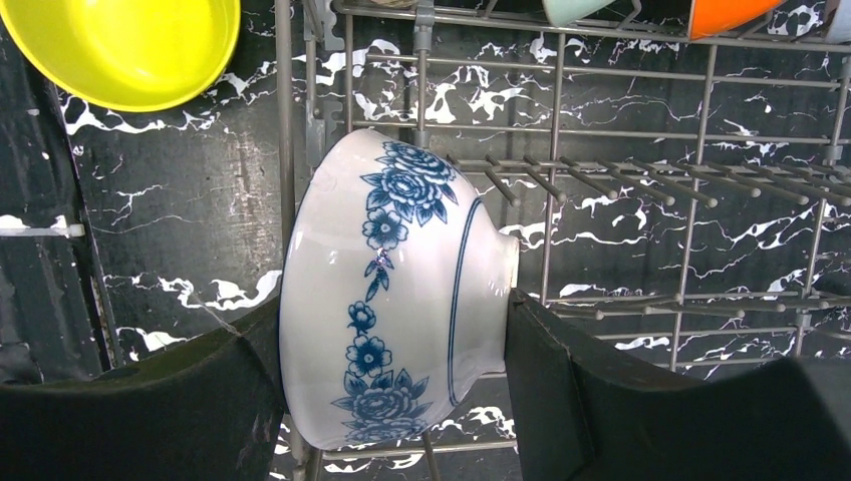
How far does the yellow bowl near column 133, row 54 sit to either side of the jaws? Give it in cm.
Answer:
17 centimetres left.
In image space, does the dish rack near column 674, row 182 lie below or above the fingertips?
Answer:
Above.
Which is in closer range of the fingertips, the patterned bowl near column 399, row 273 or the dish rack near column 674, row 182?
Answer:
The patterned bowl.
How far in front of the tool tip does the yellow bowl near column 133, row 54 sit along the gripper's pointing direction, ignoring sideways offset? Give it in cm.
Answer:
Approx. 18 centimetres.
